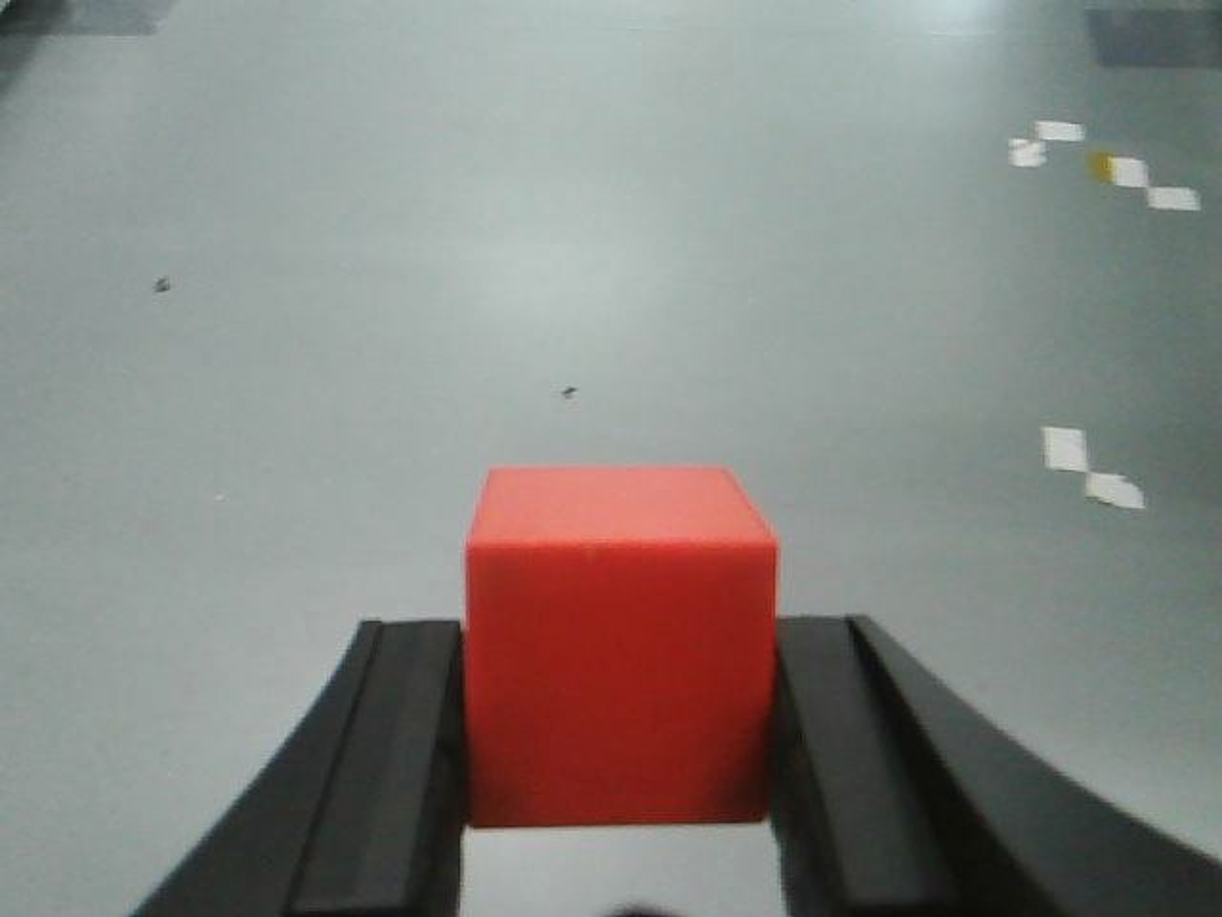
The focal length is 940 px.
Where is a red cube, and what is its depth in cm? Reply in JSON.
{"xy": [621, 583], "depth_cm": 9.5}
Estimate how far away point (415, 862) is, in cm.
7.3
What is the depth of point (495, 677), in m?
0.097
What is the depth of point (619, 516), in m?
0.101
